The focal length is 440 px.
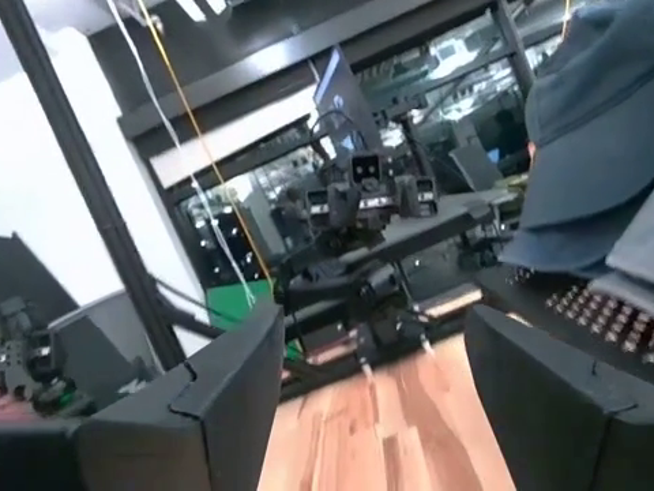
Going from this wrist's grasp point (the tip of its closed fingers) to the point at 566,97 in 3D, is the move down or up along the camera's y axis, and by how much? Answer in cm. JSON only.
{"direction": "up", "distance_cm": 13.1}

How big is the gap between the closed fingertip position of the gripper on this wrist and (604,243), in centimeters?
25.8

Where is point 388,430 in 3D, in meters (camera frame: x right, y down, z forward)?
(0.077, 0.227, 0.540)

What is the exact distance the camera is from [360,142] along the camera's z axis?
131.5 cm

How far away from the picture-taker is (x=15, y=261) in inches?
115.07

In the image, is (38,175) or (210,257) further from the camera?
(210,257)

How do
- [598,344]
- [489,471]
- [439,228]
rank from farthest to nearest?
[439,228] → [489,471] → [598,344]

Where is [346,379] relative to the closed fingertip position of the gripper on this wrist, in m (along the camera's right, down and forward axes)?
(0.021, 0.210, 0.644)

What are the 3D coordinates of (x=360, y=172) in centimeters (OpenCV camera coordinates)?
(4.9, -10.4, 63.3)

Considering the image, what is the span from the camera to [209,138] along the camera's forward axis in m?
3.954

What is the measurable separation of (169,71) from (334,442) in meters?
3.979

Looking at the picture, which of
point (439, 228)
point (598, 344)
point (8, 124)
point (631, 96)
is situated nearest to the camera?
point (598, 344)

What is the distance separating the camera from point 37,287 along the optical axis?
9.610ft

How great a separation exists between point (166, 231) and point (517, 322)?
3.984 m

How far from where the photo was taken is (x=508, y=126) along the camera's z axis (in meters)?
3.925

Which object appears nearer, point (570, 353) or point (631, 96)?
point (570, 353)

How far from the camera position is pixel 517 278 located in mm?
398

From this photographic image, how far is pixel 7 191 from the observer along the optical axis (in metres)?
3.014

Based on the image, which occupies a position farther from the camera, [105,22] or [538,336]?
[105,22]

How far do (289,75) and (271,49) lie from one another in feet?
0.844

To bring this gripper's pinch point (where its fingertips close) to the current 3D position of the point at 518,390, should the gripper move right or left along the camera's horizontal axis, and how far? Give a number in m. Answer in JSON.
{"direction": "right", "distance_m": 0.022}

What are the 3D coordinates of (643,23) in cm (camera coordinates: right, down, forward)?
(21.2, -14.8, 28.7)

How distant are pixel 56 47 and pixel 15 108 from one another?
0.730 meters

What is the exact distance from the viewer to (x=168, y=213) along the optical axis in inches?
157.94

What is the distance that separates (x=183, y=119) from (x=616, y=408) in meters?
4.236

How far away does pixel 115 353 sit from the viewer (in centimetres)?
175.5

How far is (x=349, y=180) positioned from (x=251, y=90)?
3564 mm
